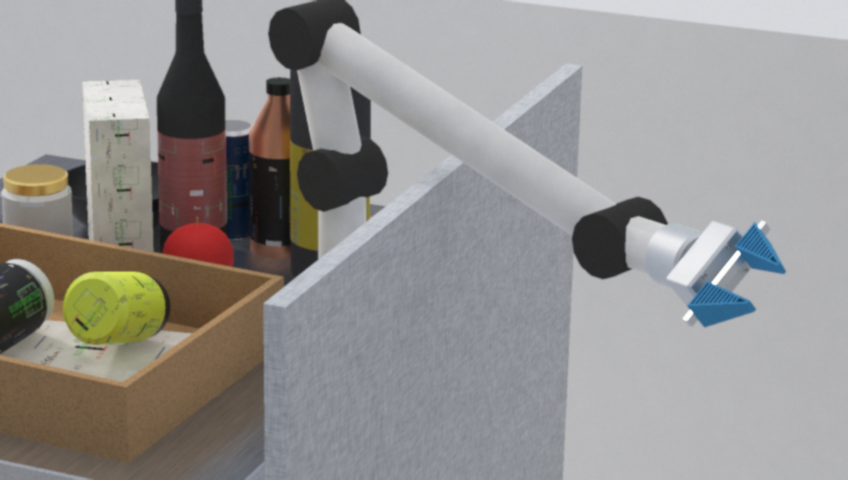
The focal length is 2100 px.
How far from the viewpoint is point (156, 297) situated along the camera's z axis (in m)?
2.08

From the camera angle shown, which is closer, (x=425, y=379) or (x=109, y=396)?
(x=109, y=396)

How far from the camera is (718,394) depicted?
4099 mm

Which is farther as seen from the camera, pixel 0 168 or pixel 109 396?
pixel 0 168

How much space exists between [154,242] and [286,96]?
0.791 feet

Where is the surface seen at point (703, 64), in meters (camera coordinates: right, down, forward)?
(0.841, -0.528, 6.322)

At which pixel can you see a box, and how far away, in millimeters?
(118, 164), 2200 millimeters

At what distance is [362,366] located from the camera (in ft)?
6.23

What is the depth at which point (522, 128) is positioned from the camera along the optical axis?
2.24 metres

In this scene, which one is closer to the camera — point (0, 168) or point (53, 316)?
point (53, 316)

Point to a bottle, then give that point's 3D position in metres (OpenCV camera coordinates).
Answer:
(271, 174), at (-0.171, -0.073, 2.348)

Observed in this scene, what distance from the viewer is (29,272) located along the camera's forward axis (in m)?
2.10

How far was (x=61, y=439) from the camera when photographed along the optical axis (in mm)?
1921

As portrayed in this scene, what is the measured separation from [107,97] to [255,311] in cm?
33.1

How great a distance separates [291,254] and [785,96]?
12.791 ft

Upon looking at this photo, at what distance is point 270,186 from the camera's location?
2.35m

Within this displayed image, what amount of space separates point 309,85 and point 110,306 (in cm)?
29.2

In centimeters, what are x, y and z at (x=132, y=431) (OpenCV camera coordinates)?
(-26.3, 17.3, 189.5)

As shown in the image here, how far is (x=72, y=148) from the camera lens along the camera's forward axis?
17.891 ft
